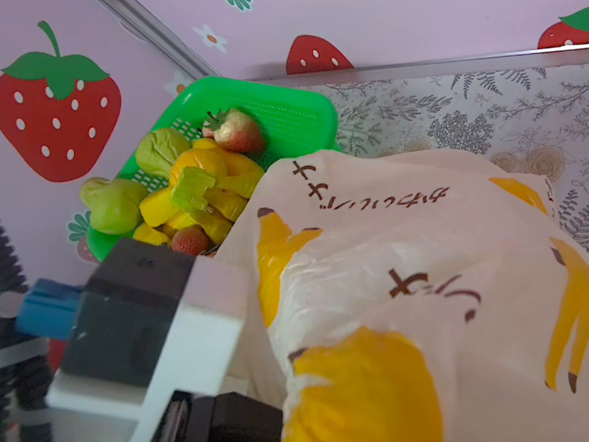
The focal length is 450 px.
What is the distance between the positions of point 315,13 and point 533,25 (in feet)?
0.972

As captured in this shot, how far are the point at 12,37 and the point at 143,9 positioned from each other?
186mm

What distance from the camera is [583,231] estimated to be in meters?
0.328

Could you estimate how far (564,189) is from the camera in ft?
1.155

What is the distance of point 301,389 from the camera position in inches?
2.91

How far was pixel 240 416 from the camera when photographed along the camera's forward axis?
0.125 meters

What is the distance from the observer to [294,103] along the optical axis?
1.710 ft

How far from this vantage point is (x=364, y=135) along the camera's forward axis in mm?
560

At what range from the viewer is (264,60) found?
781 millimetres

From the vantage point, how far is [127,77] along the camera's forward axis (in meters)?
0.844

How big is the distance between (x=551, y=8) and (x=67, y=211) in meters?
0.763

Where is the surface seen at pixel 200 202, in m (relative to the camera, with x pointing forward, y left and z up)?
(0.529, 0.094, 0.023)

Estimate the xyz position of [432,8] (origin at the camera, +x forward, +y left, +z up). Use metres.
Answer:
(0.480, -0.160, 0.232)

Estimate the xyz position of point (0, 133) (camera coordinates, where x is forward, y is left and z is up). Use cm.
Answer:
(75.7, 40.7, 12.7)

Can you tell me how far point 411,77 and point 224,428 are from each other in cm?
51.6

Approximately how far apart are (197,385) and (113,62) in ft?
2.724

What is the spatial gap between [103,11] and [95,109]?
0.153 metres

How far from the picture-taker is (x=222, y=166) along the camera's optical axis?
604 mm
